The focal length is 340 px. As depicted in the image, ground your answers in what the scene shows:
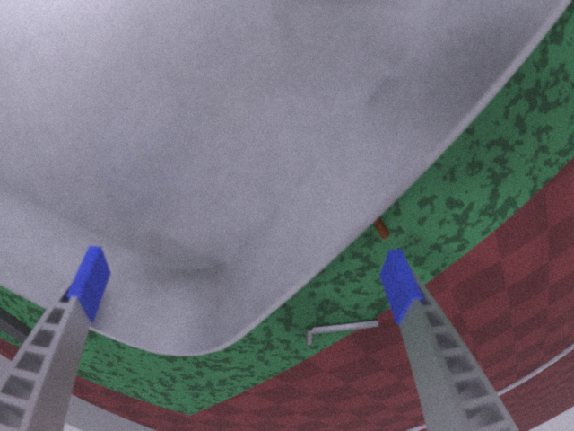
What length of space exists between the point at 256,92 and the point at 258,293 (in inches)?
2.37

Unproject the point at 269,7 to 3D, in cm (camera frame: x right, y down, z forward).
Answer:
(-0.4, -5.6, 8.0)

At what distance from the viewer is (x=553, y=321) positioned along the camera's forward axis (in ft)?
0.707

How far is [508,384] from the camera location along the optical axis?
0.299 meters

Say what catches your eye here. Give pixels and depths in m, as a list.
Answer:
- plug (8, 323): 0.163 m
- hex key (337, 328): 0.174 m

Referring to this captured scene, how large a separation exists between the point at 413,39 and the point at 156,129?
0.084 metres

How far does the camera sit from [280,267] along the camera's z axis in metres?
0.099

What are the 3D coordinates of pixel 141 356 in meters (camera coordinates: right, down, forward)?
(-0.094, 0.093, 0.196)

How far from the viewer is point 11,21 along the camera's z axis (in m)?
0.069

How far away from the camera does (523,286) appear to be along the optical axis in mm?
175

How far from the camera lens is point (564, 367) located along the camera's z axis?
1.023 feet

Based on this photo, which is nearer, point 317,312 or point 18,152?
point 18,152

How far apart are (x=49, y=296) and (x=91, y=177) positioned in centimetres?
4.6

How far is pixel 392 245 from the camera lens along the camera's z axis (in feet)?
0.466

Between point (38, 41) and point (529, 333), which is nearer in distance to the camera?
point (38, 41)

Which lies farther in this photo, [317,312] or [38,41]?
[317,312]

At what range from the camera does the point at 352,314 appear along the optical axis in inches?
6.78

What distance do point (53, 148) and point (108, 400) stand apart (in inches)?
10.59
